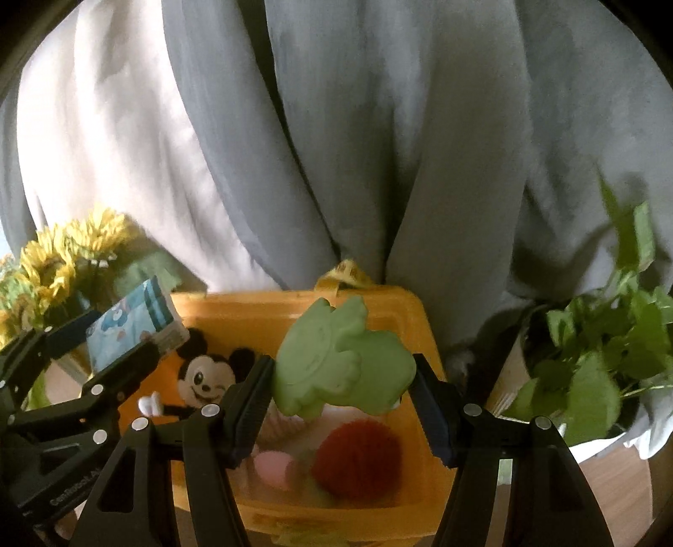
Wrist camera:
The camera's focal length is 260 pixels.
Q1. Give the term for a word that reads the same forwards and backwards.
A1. A palindrome

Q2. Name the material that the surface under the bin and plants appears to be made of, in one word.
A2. Wood

Q3. Under 120 mm from the camera, the point at x=205, y=361?
A3. No.

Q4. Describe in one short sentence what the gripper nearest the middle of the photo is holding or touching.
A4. It is holding a light green toy between its black jaws.

Q5. how much behind the green foam toy @ x=343, y=368 is the point at x=540, y=204
I need it in mm.
A5. Close to 105 mm.

Q6. What is the distance between the camera and the mouse plush @ x=202, y=379 (mm)?
A6. Its depth is about 201 mm.

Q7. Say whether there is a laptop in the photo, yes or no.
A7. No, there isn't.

Q8. Can you tell how far the red fuzzy ball @ x=358, y=459 is from the camera (mm)?
A8. Looks like 176 mm.

